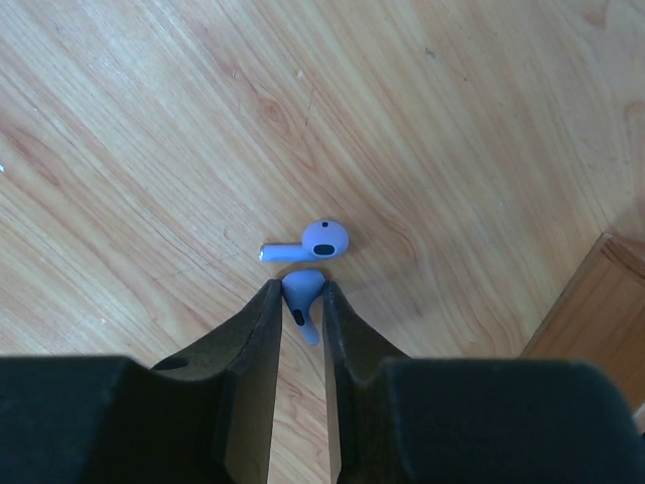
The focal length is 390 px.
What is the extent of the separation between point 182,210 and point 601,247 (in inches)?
5.83

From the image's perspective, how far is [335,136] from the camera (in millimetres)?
126

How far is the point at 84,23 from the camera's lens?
4.50 inches

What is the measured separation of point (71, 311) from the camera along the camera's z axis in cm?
16.2

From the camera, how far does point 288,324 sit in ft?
0.525

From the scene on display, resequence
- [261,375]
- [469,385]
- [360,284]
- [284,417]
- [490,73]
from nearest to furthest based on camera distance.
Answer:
1. [469,385]
2. [261,375]
3. [490,73]
4. [360,284]
5. [284,417]

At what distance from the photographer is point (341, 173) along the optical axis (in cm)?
13.1

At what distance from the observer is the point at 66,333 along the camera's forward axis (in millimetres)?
167

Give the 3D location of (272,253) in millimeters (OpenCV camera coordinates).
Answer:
(-17, 5, 142)

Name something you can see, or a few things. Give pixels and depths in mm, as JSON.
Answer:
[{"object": "lavender earbud", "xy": [302, 287], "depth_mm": 143}]

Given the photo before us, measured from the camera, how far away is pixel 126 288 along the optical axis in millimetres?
156

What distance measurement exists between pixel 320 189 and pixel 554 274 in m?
0.093

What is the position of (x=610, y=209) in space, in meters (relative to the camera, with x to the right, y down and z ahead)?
(0.099, -0.010, 0.132)

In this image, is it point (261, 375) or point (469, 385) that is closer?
point (469, 385)

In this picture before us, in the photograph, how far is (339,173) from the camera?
131 mm

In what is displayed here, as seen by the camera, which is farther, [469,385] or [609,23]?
[609,23]

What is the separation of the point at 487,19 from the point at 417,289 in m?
0.091

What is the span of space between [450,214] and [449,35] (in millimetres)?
56
